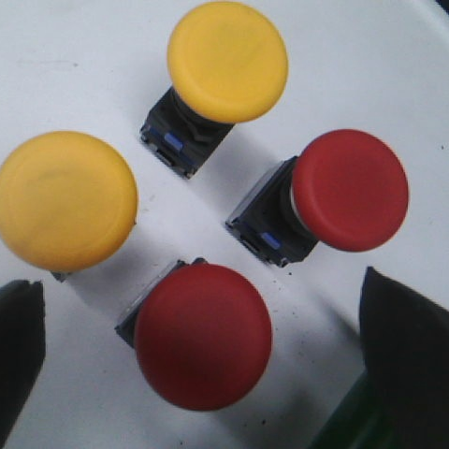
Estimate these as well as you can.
Prompt: To carry the red button at pixel (204, 326) over to the yellow button at pixel (65, 196), should the arm head toward the right side of the frame?
Response: No.

Prompt: After turning this image 90 degrees to the left, is the yellow button at pixel (65, 196) in the top or bottom half?
Response: Bottom.

